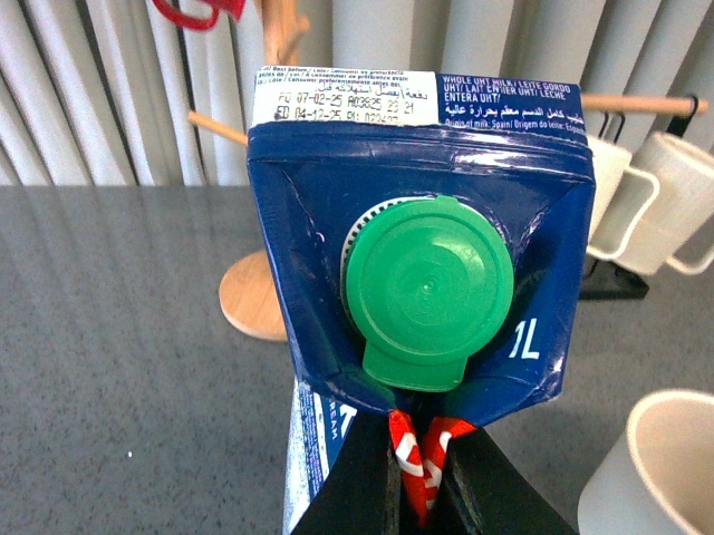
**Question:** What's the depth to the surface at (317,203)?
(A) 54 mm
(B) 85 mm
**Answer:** (B)

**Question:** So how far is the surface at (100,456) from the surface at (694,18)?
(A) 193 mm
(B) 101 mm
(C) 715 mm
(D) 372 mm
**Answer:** (C)

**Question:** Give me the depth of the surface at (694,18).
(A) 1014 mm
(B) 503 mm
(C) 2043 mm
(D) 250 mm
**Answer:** (B)

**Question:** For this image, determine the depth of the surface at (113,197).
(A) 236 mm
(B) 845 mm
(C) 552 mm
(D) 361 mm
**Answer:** (C)

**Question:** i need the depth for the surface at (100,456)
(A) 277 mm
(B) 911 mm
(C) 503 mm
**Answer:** (A)

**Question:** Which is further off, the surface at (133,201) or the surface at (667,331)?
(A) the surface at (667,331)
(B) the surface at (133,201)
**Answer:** (B)

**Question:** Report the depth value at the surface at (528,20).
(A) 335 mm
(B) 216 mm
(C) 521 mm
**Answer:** (C)

